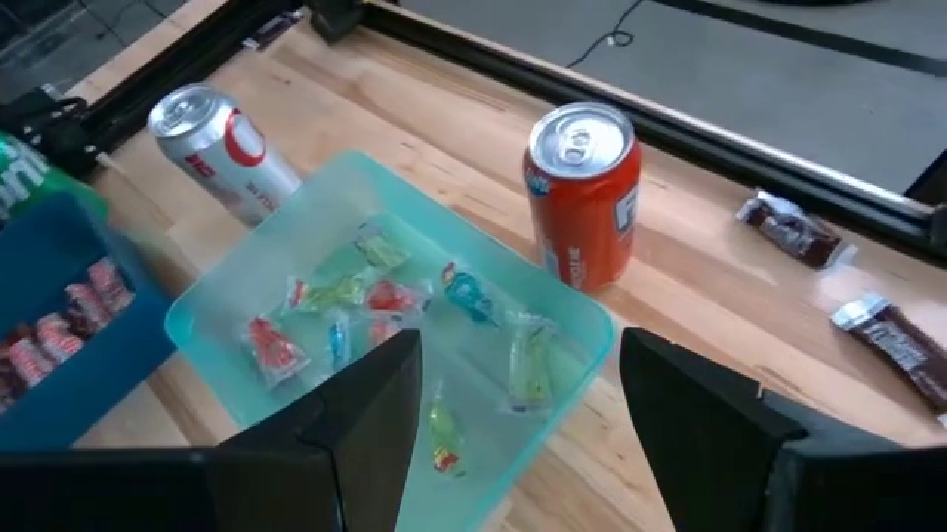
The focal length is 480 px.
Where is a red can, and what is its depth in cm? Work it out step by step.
Pixel: (583, 192)
Opposite edges: (528, 197), (637, 197)
Apparent size = 637 − 528 = 109 px
Physical size ≈ 6.0 cm
Distance from the camera = focal length × physical size / apparent size = 480 × 6.0 / 109 = 26.4 cm
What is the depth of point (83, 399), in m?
0.353
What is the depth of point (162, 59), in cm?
59.5
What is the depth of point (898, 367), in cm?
27.6
